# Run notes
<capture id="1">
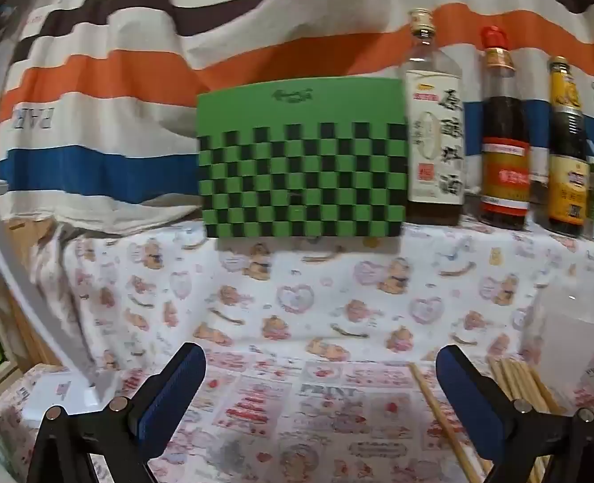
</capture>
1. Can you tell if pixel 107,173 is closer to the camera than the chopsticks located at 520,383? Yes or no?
No
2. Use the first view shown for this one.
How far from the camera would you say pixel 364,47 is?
0.290 m
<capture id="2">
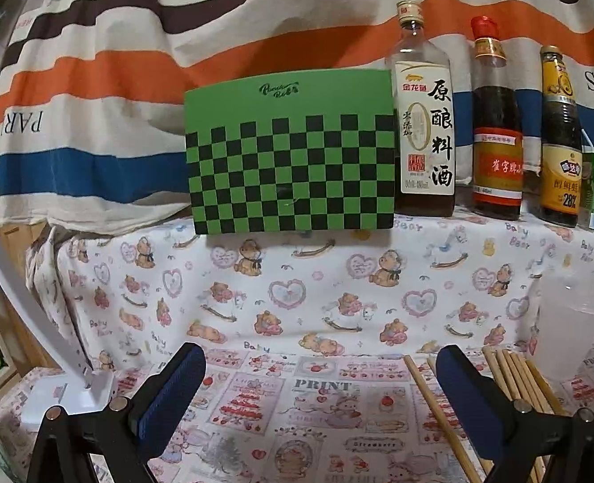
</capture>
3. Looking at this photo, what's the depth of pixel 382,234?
0.237 m
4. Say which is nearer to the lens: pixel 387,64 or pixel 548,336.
Pixel 548,336
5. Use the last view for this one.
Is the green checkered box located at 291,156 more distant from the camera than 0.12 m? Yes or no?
Yes
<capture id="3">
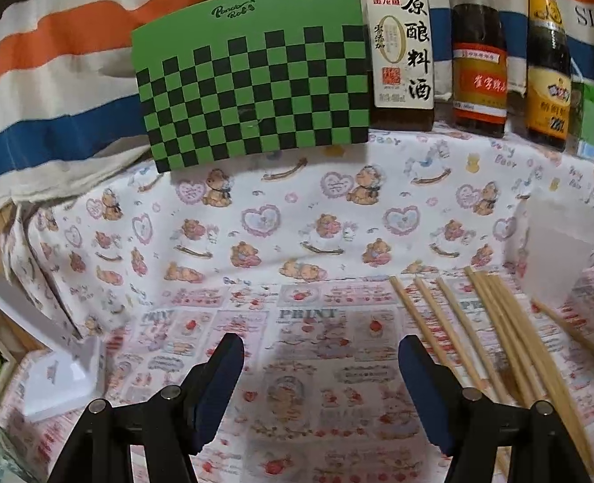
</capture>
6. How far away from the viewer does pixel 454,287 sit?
0.247 m
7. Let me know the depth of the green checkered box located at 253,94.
0.175 m
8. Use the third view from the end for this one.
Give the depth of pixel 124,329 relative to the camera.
0.326 m
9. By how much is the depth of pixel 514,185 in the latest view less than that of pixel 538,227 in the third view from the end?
0.037 m
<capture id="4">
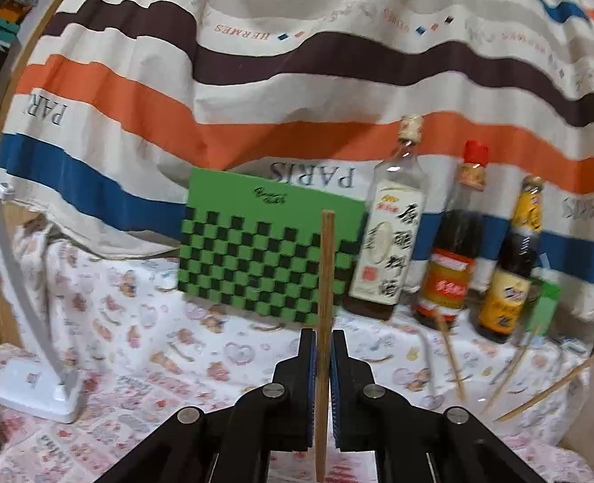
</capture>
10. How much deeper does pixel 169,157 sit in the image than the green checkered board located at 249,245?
0.055 m
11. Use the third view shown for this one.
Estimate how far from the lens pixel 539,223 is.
0.175 m
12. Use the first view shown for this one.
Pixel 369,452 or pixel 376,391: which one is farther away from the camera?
Pixel 376,391
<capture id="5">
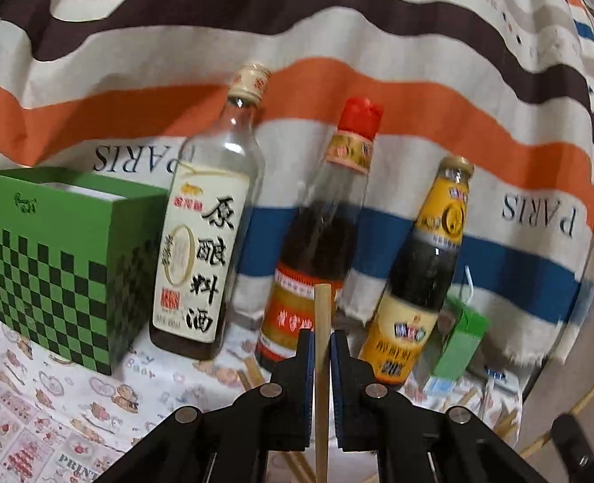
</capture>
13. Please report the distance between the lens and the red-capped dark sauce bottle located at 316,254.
0.220 m
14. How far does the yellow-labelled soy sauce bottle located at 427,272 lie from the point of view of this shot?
0.223 m
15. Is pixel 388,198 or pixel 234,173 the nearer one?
Pixel 234,173
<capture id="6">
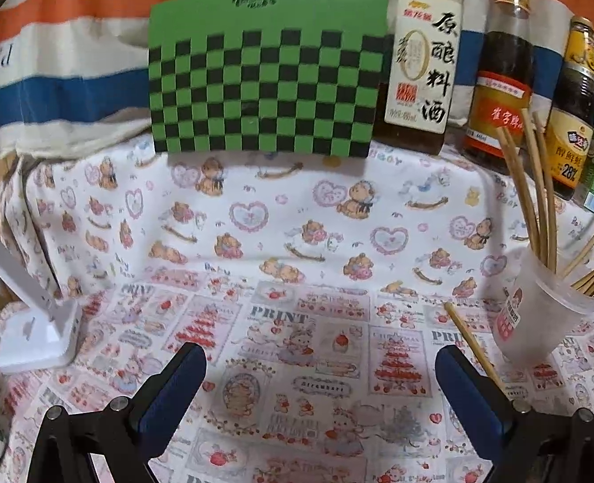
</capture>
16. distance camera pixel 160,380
0.076 m
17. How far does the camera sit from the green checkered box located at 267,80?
0.165 m
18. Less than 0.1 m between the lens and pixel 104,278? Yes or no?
No
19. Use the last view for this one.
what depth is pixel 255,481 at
0.119 m
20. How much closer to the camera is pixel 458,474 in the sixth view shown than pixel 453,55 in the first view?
0.117 m
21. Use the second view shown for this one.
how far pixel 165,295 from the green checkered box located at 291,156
0.209 m
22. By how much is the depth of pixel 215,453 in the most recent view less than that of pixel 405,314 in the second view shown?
0.121 m
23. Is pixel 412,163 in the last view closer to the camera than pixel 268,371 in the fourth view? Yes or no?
Yes
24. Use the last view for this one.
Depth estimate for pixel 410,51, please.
0.178 m
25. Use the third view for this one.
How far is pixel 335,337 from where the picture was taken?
0.217 m
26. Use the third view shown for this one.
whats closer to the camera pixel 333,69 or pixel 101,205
Pixel 333,69
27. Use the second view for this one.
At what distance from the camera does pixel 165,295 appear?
0.285 m
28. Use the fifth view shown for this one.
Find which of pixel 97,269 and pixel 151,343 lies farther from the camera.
Pixel 151,343
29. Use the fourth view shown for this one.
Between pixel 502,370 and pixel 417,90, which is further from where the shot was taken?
Pixel 417,90
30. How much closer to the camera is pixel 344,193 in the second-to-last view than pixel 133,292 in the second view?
0.077 m
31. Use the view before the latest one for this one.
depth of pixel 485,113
0.224 m
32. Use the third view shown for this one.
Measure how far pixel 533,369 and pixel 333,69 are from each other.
0.279 m
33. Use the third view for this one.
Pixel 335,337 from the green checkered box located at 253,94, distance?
0.201 m
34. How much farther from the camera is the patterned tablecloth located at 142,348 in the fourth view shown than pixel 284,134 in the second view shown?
0.102 m
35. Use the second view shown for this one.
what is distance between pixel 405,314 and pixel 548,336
0.158 m
